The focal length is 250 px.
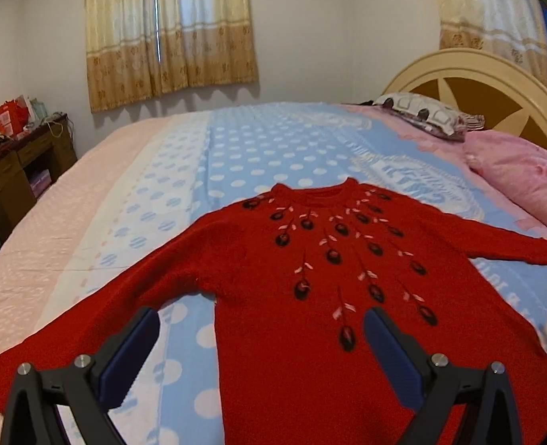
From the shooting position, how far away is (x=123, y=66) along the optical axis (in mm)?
1463

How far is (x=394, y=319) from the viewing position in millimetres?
219

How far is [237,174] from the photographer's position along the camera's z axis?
52.7cm

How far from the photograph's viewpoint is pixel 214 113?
110.4cm

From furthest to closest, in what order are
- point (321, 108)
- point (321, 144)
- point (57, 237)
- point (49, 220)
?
point (321, 108) > point (321, 144) > point (49, 220) > point (57, 237)

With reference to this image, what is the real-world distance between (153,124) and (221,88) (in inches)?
42.66

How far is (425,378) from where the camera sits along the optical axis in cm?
5.6

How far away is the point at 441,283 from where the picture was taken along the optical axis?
9.86 inches

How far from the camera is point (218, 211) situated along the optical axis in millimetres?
397

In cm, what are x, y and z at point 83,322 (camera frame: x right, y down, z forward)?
(-22.8, 11.7, 20.9)

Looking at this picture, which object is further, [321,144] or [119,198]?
[321,144]

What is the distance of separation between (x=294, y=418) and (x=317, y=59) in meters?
2.405

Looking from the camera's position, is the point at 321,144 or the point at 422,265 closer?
the point at 422,265

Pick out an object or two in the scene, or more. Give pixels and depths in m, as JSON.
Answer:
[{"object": "bed", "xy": [267, 146], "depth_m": 0.667}, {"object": "red sweater", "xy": [307, 305], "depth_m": 0.246}]

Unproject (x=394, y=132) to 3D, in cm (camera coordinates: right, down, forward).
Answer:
(48.8, -36.8, 85.2)

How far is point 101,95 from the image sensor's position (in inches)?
60.71

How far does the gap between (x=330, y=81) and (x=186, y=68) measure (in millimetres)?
1295

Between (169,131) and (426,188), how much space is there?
0.863 m
